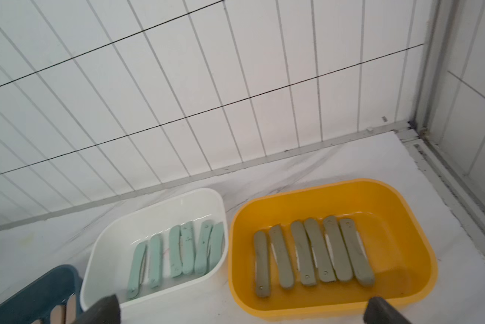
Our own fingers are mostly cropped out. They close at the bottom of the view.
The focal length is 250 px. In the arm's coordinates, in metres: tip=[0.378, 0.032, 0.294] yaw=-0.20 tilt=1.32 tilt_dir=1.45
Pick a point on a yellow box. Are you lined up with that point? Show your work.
Yellow box: at (366, 201)
Going straight down, the gripper lands: below the picture
Error right in the picture ≈ 0.127 m
Error up in the picture ≈ 0.220 m
Picture right, in the arm's axes = (cos(yaw), sin(yaw)) = (cos(-0.20), sin(-0.20)) = (0.980, -0.199)
Picture up, in the arm's axes = (-sin(yaw), cos(yaw)) = (0.199, 0.980)
Move = error right × picture right + error up × picture up = 0.127 × (0.980, -0.199) + 0.220 × (0.199, 0.980) = (0.168, 0.190) m
New position = tip + move = (0.378, 0.032) + (0.168, 0.190) = (0.546, 0.222) m
Length of the move = √(0.168² + 0.190²) = 0.254 m
Lined up (within 0.02 m)? 0.254 ≥ 0.02, so no
